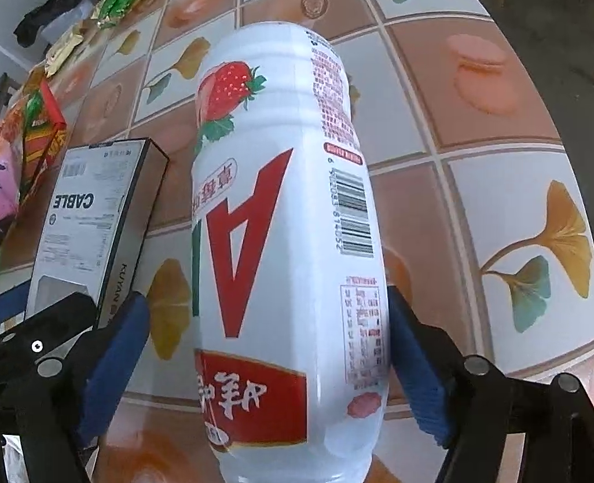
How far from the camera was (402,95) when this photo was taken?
0.523 feet

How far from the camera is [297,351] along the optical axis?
81mm

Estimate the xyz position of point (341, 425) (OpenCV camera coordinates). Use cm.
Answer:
(1.2, 4.7, 8.1)

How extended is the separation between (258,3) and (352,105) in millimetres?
151

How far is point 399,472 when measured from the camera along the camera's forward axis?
0.349ft

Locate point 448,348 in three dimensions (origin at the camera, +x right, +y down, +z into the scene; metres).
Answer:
(0.039, 0.028, 0.084)

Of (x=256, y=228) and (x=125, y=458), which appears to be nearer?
(x=256, y=228)

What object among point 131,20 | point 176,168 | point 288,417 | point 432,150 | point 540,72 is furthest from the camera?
point 540,72

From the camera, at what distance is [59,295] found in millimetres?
170

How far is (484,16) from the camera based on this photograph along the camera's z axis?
6.61 inches

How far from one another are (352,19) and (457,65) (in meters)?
0.077

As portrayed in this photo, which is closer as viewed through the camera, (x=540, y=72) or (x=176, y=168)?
(x=176, y=168)

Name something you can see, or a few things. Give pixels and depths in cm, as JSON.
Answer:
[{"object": "strawberry drink bottle", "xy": [281, 227], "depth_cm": 8.9}]

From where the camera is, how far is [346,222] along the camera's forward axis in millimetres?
96

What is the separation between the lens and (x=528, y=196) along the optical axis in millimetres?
128

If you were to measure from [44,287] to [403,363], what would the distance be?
20.2 centimetres

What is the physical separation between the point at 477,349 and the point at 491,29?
0.179 meters

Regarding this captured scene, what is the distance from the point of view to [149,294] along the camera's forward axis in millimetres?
179
